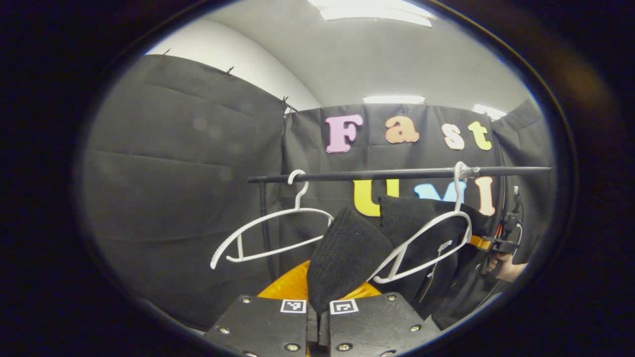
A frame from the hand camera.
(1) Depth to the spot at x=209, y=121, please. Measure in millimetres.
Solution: ~691 millimetres
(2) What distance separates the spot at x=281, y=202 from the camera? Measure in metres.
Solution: ~1.114 metres
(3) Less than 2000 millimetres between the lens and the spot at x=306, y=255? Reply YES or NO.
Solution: YES
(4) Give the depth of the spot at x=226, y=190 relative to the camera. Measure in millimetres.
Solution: ~746 millimetres
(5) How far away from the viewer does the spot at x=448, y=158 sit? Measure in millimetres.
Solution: ~747 millimetres
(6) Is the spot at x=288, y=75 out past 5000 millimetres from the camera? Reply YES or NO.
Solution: NO
